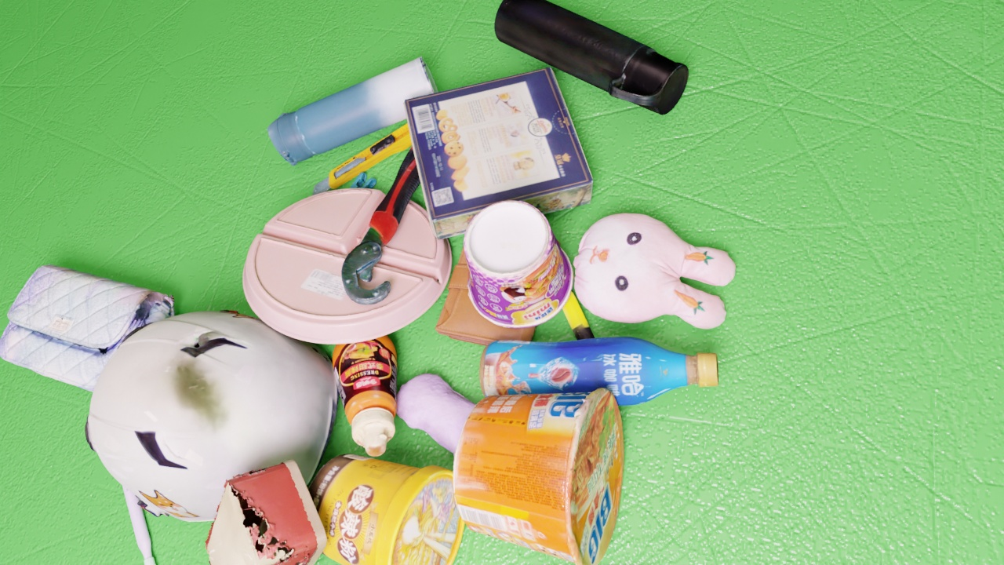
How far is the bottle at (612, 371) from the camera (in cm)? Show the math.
Edges: (478, 369), (716, 369)
Real size across the line of sight ≈ 22.4 cm
Size in the image = 716 − 478 = 238 px
Focal length ≈ 720 px
Depth = focal length × real size ÷ size in the image = 720 × 22.4 ÷ 238 = 67.8 cm
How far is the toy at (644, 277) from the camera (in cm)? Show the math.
Edges: (574, 271), (735, 270)
Real size across the line of sight ≈ 16.3 cm
Size in the image = √((735 − 574)² + (271 − 270)²) = 161 px
Depth = focal length × real size ÷ size in the image = 720 × 16.3 ÷ 161 = 72.9 cm
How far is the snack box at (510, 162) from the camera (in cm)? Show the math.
Edges: (418, 175), (578, 136)
Real size across the line of sight ≈ 18.8 cm
Size in the image = √((578 − 418)² + (175 − 136)²) = 165 px
Depth = focal length × real size ÷ size in the image = 720 × 18.8 ÷ 165 = 82.0 cm
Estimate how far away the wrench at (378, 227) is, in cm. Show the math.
Edges: (409, 149), (366, 305)
Real size across the line of sight ≈ 18.1 cm
Size in the image = √((409 − 366)² + (305 − 149)²) = 162 px
Depth = focal length × real size ÷ size in the image = 720 × 18.1 ÷ 162 = 80.4 cm
